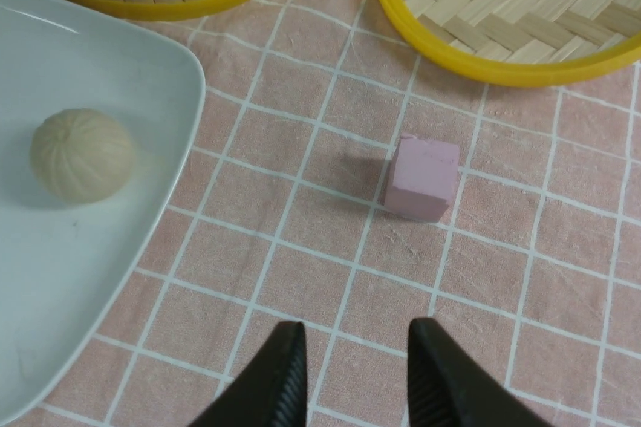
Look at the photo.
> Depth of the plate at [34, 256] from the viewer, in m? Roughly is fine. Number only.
0.30
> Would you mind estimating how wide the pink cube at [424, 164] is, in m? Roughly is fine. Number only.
0.04
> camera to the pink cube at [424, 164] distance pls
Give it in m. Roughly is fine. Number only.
0.30
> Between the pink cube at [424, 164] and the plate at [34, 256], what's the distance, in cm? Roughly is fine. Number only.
22
